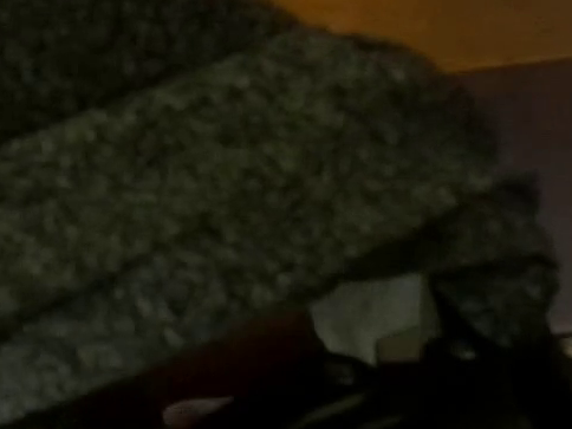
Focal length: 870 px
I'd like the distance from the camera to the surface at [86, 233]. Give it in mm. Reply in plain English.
From the viewpoint of this photo, the surface at [86, 233] is 101 mm away.
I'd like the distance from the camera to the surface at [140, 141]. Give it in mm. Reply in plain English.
From the viewpoint of this photo, the surface at [140, 141] is 104 mm away.
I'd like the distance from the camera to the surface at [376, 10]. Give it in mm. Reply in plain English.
From the viewpoint of this photo, the surface at [376, 10] is 173 mm away.
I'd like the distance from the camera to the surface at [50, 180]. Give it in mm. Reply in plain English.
From the viewpoint of this photo, the surface at [50, 180] is 101 mm away.
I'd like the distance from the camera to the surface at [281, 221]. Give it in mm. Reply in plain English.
From the viewpoint of this photo, the surface at [281, 221] is 107 mm away.
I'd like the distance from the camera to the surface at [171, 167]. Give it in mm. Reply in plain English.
From the viewpoint of this photo, the surface at [171, 167] is 105 mm away.
